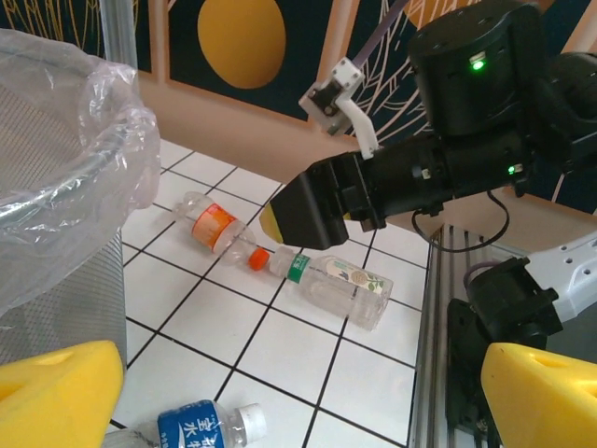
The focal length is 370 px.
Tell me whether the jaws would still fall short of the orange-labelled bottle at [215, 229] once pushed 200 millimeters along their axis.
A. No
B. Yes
B. Yes
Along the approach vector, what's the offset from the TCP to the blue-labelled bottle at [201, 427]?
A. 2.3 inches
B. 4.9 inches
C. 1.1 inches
B. 4.9 inches
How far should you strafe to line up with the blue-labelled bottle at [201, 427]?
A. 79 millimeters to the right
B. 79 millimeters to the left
B. 79 millimeters to the left
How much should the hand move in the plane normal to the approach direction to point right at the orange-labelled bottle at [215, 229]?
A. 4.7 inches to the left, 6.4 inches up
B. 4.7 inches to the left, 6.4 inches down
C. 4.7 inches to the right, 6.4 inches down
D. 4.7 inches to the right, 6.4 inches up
B. 4.7 inches to the left, 6.4 inches down
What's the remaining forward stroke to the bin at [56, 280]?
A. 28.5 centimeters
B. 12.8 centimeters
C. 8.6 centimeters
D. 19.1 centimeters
C. 8.6 centimeters
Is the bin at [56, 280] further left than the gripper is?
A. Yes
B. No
A. Yes
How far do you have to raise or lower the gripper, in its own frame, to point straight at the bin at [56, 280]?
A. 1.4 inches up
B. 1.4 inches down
B. 1.4 inches down
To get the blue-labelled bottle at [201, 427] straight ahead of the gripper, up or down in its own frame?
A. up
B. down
B. down
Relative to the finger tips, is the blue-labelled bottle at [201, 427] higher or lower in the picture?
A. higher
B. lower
B. lower
